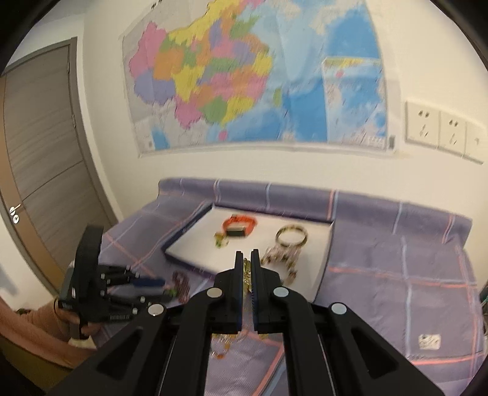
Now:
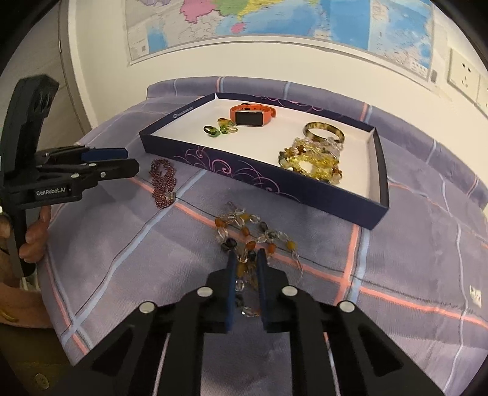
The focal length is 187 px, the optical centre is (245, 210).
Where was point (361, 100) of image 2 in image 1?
[328, 188]
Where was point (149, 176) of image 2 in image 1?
[172, 282]
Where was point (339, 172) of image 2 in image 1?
[293, 274]
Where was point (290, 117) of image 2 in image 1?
[268, 223]
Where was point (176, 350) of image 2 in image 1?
on the gripper
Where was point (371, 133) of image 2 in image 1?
[330, 227]
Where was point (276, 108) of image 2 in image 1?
[258, 216]
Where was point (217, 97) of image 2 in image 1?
[214, 206]
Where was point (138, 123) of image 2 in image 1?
[155, 228]
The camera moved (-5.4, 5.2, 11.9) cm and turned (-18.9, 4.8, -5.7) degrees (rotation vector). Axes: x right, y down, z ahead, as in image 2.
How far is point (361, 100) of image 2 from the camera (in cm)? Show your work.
Same point in image 1: (328, 188)
Lens distortion: too large to triangulate
Depth ≈ 26.9 cm
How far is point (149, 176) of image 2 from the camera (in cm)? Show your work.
Same point in image 1: (172, 282)
Lens distortion: too large to triangulate
Depth ≈ 19.5 cm
